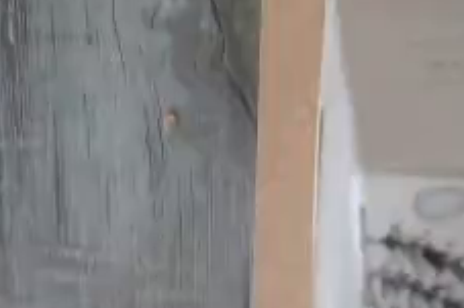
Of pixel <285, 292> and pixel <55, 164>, pixel <285, 292> is higher.
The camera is thirty-seven centimetres above the floor.
